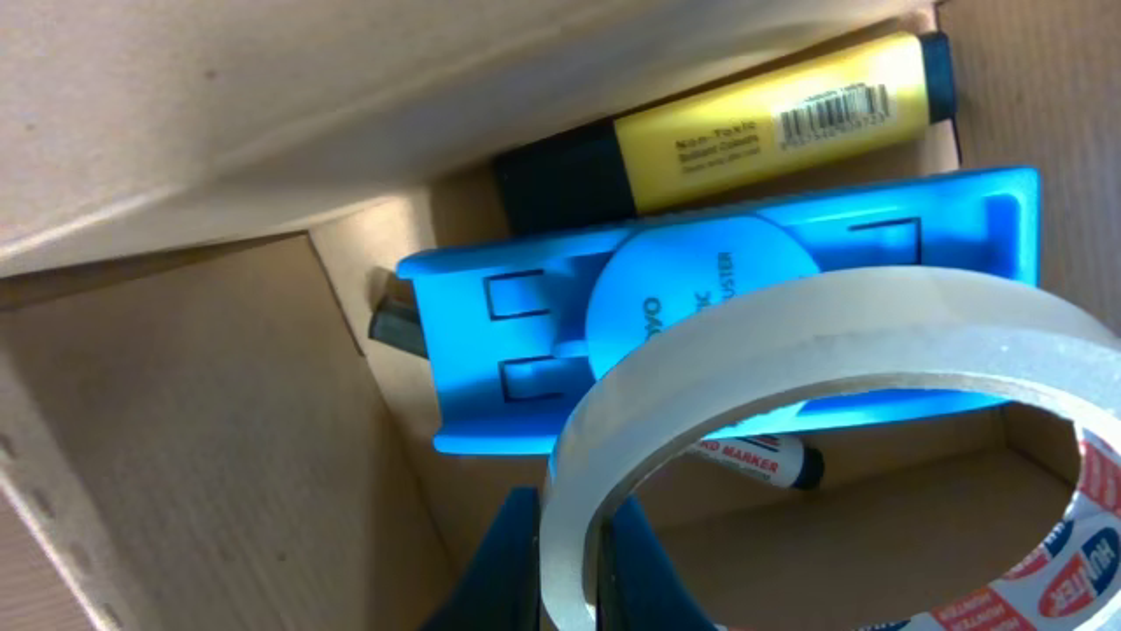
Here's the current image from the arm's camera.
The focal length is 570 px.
Q: Can you tell how far the tape roll is from the camera? Report lengths in meters.
A: 0.059 m
Q: How far does the yellow-and-black marker extend at its longest? Report lengths in meters.
A: 0.110 m
Q: the depth at the yellow-and-black marker? Report lengths in meters.
A: 0.134 m
Q: gripper aperture needed for the yellow-and-black marker? Report lengths in meters.
A: 0.023 m
